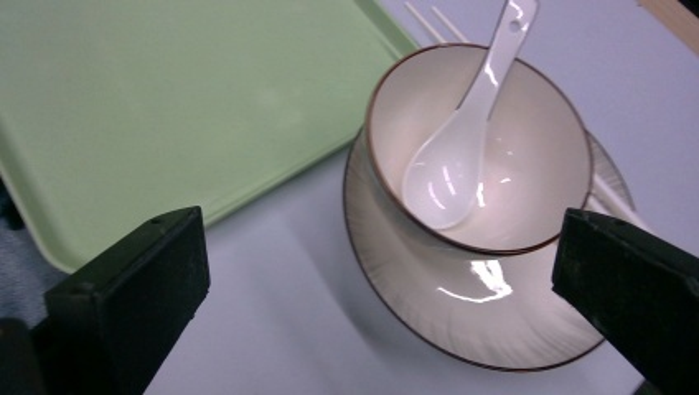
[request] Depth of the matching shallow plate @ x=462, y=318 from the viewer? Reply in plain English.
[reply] That's 0.19m.
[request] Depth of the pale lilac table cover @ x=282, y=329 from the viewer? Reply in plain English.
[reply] That's 0.20m.
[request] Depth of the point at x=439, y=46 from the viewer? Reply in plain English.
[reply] That's 0.19m.
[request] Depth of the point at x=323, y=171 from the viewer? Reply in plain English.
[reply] That's 0.23m.
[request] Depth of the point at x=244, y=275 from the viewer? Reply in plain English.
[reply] That's 0.20m.
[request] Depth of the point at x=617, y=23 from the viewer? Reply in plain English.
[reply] That's 0.32m.
